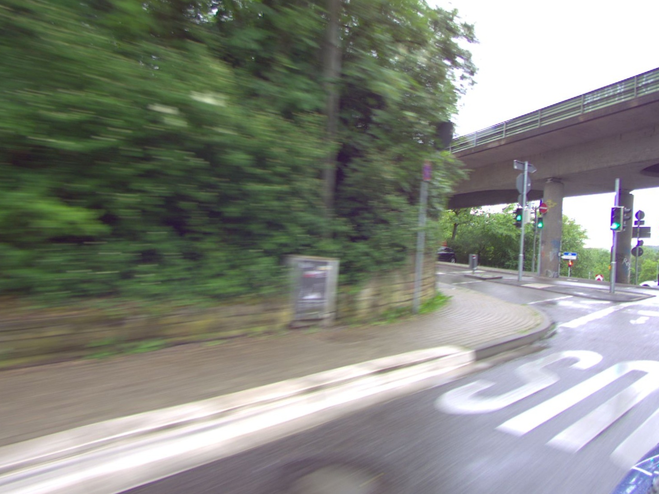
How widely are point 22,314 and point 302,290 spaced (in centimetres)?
367

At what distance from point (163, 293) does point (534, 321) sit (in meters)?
6.95

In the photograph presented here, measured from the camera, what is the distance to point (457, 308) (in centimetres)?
1006

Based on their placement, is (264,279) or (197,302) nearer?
(197,302)

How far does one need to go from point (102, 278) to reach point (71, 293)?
1.39 ft

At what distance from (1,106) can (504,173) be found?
98.1 feet

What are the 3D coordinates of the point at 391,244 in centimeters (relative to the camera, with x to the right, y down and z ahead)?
(119, -5, 896)

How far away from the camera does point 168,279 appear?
18.8ft

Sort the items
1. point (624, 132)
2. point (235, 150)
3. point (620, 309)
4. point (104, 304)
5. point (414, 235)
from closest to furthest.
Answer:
point (104, 304) → point (235, 150) → point (414, 235) → point (620, 309) → point (624, 132)

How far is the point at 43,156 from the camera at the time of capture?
570 cm

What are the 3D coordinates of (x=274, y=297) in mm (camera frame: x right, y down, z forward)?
(-796, 704, 6407)

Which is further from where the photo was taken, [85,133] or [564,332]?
[564,332]

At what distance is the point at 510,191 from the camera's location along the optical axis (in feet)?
124

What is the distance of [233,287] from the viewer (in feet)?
19.5

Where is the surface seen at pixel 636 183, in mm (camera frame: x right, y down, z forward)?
(17737, -3565, 27905)

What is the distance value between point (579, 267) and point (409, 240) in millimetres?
58400

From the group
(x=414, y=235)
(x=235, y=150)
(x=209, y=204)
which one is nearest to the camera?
(x=235, y=150)

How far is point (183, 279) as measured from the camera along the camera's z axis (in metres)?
5.92

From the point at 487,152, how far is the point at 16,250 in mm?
28813

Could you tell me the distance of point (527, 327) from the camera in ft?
26.5

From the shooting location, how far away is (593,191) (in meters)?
31.4

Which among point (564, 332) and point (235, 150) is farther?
point (564, 332)

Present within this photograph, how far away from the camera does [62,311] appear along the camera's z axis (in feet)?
14.7
